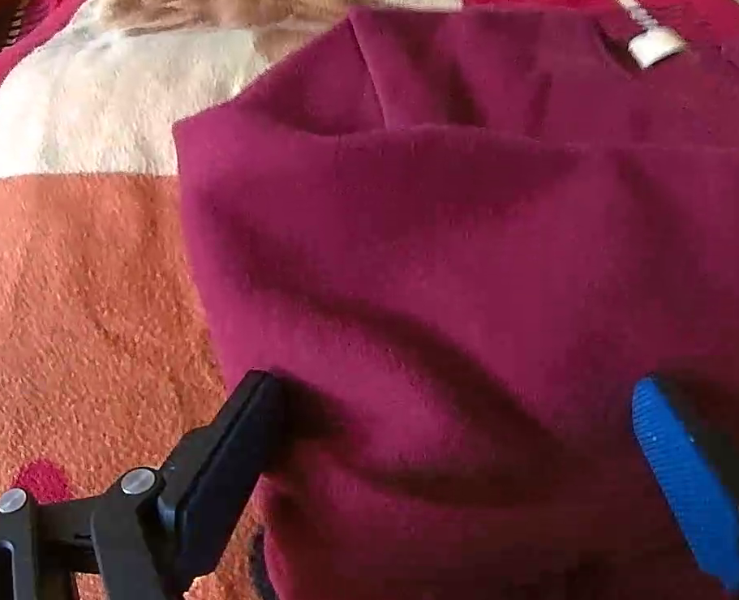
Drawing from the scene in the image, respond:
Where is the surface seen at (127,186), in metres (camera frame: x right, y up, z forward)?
(-0.088, 0.037, 0.161)

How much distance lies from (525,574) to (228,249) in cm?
10.4

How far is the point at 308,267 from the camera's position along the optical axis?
0.401ft

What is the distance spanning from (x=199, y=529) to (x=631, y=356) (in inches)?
3.94

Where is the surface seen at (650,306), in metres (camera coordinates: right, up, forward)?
(0.070, -0.003, 0.111)

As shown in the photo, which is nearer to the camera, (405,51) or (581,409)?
(581,409)

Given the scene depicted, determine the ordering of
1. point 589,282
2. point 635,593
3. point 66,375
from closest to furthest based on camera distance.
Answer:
point 635,593, point 589,282, point 66,375

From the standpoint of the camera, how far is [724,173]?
0.13 m

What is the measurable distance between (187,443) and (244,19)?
207 mm

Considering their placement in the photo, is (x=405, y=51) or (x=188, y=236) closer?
(x=188, y=236)

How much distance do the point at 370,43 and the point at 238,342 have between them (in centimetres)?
10.7

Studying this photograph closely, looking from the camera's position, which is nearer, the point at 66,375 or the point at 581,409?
the point at 581,409

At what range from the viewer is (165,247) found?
0.517 ft

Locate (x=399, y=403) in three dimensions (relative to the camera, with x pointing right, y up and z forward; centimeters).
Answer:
(0.6, -2.2, 10.4)

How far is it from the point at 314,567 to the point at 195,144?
0.391 feet

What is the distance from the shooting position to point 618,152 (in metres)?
0.14

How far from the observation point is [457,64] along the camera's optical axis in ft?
0.52

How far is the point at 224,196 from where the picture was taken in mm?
132

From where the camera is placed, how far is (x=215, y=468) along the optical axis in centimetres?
8.3

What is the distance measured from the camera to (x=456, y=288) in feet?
0.39

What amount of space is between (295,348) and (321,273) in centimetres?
2.0

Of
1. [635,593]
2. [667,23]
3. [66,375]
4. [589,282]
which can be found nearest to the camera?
[635,593]

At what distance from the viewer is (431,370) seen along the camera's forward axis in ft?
0.35
